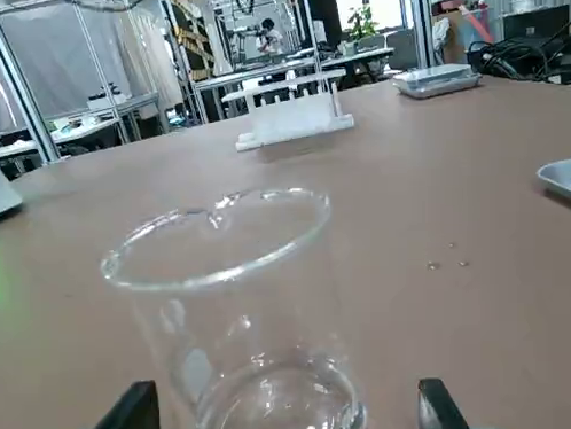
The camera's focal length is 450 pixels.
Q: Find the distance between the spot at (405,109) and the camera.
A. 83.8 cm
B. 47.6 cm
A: A. 83.8 cm
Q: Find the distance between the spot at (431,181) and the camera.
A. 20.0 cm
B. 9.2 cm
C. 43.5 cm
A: C. 43.5 cm
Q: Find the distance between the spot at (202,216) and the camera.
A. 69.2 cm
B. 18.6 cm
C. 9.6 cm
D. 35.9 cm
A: B. 18.6 cm
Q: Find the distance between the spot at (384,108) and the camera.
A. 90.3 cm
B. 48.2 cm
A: A. 90.3 cm
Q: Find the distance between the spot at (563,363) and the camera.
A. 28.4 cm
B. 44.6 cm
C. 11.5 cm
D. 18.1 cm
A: D. 18.1 cm
